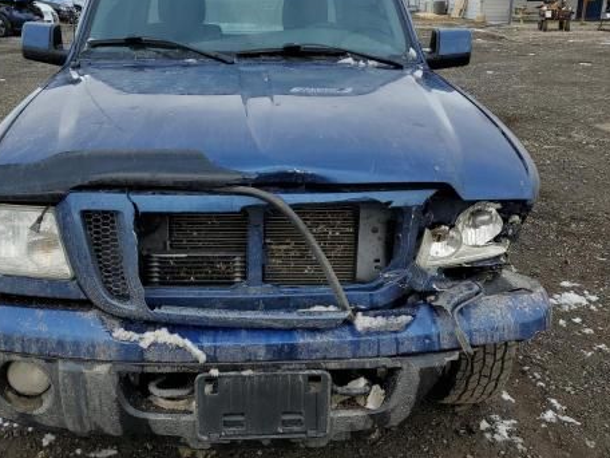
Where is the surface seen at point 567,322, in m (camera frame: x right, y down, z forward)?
(1.29, 0.45, 3.46)

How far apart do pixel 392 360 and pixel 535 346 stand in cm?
151

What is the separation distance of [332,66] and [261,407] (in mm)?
1637

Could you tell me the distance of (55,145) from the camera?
2.02m

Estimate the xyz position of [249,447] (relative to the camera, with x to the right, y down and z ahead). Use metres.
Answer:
(-0.20, 0.78, 2.45)

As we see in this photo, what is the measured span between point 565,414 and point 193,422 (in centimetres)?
155

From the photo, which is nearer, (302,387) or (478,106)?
(302,387)

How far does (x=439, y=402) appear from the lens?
8.19ft

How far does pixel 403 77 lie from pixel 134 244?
154 cm

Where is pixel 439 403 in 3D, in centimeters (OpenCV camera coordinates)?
(50, 65, 262)

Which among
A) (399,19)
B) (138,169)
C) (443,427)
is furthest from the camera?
(399,19)

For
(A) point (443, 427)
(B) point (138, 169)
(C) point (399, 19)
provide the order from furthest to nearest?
(C) point (399, 19)
(A) point (443, 427)
(B) point (138, 169)

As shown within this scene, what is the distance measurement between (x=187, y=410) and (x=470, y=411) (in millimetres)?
1240

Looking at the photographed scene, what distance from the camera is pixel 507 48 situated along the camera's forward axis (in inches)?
715

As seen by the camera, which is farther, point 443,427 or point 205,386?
point 443,427

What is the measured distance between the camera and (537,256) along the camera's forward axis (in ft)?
13.9

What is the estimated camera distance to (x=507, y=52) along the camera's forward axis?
17066 mm

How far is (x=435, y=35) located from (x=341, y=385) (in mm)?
2269

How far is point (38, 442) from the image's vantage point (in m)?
2.43

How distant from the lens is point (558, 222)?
16.0ft

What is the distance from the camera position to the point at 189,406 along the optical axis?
1965 mm

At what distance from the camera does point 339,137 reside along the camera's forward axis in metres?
2.06
